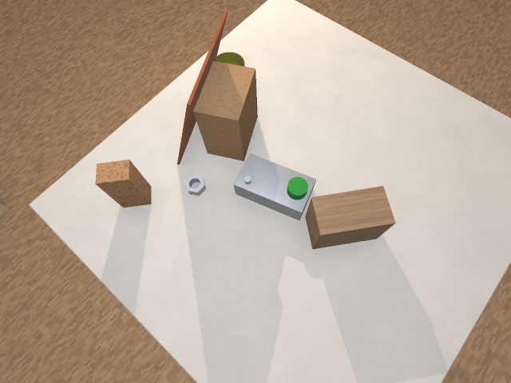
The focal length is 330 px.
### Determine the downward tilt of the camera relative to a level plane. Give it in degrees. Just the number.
67

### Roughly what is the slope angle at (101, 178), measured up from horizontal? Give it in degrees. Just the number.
1

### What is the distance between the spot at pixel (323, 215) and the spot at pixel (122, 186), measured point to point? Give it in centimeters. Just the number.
31.3

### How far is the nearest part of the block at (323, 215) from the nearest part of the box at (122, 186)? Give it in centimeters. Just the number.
27.6

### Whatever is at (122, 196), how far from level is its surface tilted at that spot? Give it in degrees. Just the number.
90

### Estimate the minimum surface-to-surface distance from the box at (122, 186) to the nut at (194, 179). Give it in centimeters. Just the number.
6.6

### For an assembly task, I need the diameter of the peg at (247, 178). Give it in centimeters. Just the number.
1.1

